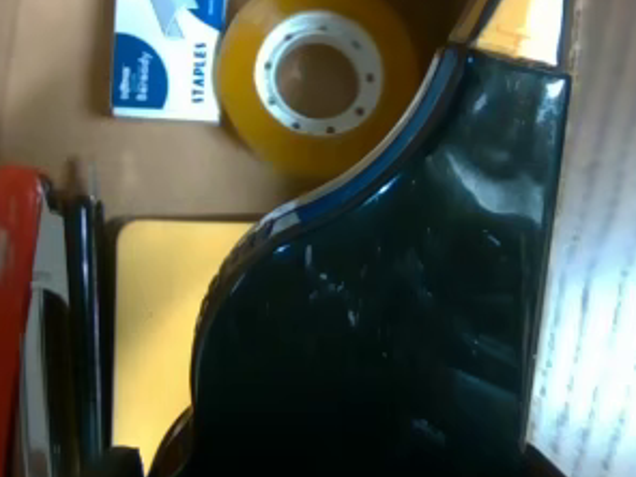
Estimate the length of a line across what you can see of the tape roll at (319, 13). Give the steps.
Actual span: about 5.4 cm
Edges: (246, 140), (384, 2)
Span in the image = sqrt((384 - 246)^2 + (140 - 2)^2) = 195 px
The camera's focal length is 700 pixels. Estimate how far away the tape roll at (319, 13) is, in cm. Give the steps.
Distance from the camera = focal length * actual span / span in the image = 700 * 5.4 / 195 = 19.4 cm
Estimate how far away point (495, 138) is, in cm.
7.1
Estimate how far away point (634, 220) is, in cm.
22.0
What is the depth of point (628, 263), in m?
0.220
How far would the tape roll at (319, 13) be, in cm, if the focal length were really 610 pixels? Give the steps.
Distance from the camera = focal length * actual span / span in the image = 610 * 5.4 / 195 = 16.9 cm
